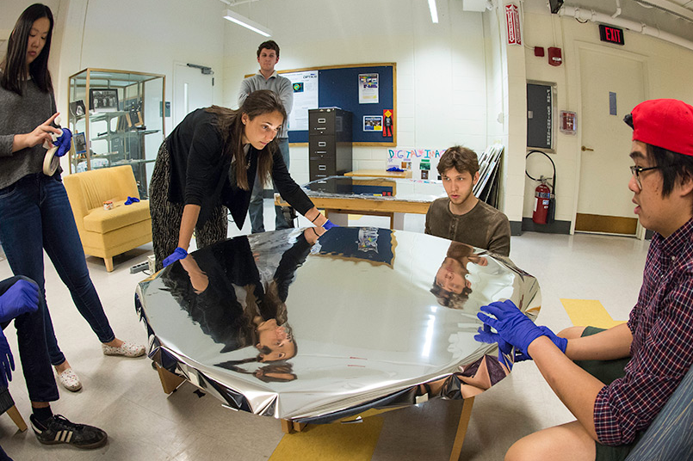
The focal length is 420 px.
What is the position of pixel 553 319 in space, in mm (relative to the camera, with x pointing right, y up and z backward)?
(1369, -588, -2769)

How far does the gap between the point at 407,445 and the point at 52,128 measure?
1965mm

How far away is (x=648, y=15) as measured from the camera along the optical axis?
3.87m

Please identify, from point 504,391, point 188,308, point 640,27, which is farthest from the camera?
point 640,27

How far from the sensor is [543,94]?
15.9 feet

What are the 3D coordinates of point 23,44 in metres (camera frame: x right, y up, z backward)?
(-1.35, 0.78, -1.76)

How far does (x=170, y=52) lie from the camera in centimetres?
442

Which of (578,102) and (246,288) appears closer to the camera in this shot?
(246,288)

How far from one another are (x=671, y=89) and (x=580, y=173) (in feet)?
3.86

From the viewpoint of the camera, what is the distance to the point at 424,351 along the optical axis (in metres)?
1.04

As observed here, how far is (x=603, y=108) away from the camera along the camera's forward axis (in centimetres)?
450

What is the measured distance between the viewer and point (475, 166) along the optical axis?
2.12m

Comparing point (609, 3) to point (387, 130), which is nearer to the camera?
point (609, 3)

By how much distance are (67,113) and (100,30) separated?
2.53ft

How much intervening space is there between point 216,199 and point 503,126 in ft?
13.9

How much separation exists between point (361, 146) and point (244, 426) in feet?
17.2

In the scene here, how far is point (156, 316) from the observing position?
122 centimetres

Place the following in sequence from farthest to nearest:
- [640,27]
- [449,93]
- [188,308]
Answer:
[449,93], [640,27], [188,308]

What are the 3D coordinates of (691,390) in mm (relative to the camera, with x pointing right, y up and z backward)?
(569, -263, -690)

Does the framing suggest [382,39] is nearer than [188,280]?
No

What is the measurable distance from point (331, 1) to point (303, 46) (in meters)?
0.71

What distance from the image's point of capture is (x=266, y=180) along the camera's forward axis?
2.23 meters

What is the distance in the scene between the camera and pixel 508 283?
4.81 ft
